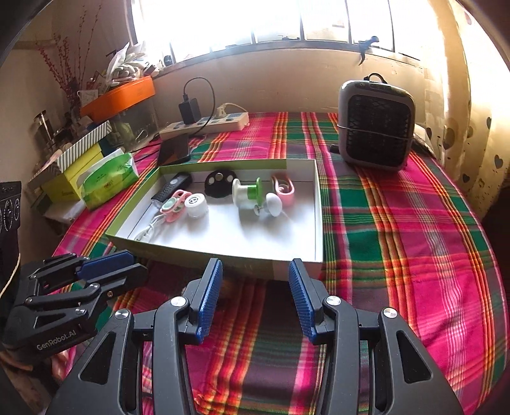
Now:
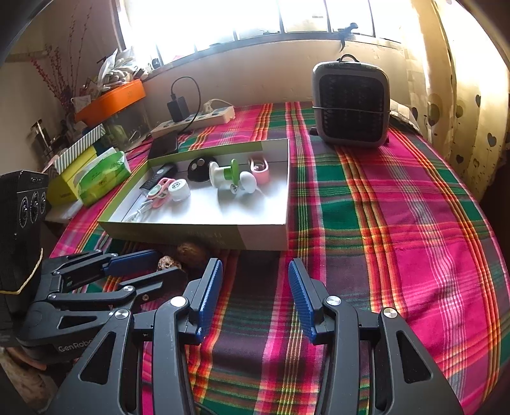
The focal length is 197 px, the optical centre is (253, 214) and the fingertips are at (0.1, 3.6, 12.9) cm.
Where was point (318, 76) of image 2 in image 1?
[348, 95]
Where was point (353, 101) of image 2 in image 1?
[379, 124]
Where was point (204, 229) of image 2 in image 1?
[234, 260]
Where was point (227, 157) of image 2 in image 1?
[247, 172]
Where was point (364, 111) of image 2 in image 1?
[389, 135]
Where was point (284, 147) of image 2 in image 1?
[310, 168]
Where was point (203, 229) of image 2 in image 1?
[233, 260]
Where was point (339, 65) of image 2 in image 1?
[370, 86]
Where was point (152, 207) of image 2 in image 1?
[166, 222]
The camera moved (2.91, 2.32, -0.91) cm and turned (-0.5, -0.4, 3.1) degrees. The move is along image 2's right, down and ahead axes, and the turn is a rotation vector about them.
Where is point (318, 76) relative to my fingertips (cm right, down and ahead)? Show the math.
Same point in image 1: (348, 95)
Lens distortion: too large to triangulate
Estimated depth ≈ 21.2 cm
Right of the camera ≈ 9.1 cm
Down from the camera ≈ -19.2 cm
Offset = (right, down, depth) - fingertips = (9.1, -19.2, 21.2) - (0.1, 3.6, 12.9) = (9.0, -22.8, 8.3) cm
Between the fingers? no
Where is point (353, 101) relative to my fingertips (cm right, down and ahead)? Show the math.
Same point in image 1: (379, 124)
Lens distortion: too large to triangulate
Estimated depth ≈ 21.3 cm
Right of the camera ≈ 13.7 cm
Down from the camera ≈ -15.5 cm
Offset = (right, down, depth) - fingertips = (13.7, -15.5, 21.3) - (0.1, 3.6, 12.9) = (13.6, -19.1, 8.4) cm
Between the fingers? no
